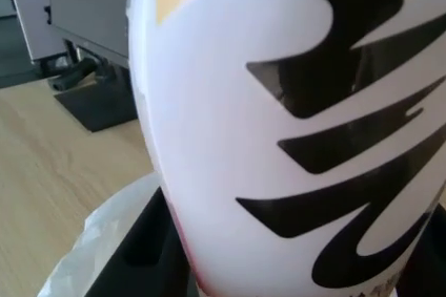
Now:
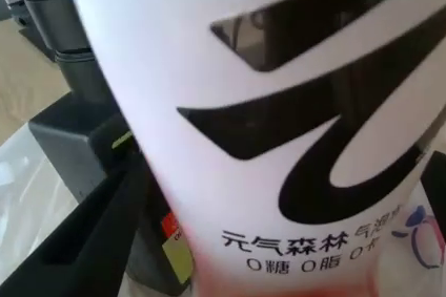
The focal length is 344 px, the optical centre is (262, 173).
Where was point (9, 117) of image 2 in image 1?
[56, 174]
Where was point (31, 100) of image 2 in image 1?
[71, 162]
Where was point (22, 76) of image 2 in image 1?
[61, 139]
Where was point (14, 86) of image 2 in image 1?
[55, 148]
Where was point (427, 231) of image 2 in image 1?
hidden
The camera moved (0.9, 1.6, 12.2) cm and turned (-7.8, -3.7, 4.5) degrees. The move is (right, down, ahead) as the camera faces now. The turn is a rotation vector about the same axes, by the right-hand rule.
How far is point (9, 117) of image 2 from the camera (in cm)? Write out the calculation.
Match in image 1: (56, 174)
Lens distortion: small
With the camera's turn undone = (56, 174) rotated by (7.8, 3.7, -4.5) degrees = (83, 143)
Disparity in x = 83 - 9 = 74 px
Pixels from centre = 83 - 262 = -179 px
Depth = (focal length · move right - pixels from centre · move ahead) / disparity = (344 · 0.9 - (-179) · 12.2) / 74 = (309.6 - (-2183.8)) / 74 = 2493.4 / 74 = 33.7 cm
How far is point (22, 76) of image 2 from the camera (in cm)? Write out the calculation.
Match in image 1: (61, 139)
Lens distortion: small
With the camera's turn undone = (61, 139) rotated by (7.8, 3.7, -4.5) degrees = (82, 108)
Disparity in x = 82 - 22 = 60 px
Pixels from centre = 82 - 262 = -180 px
Depth = (focal length · move right - pixels from centre · move ahead) / disparity = (344 · 0.9 - (-180) · 12.2) / 60 = (309.6 - (-2196)) / 60 = 2505.6 / 60 = 41.8 cm
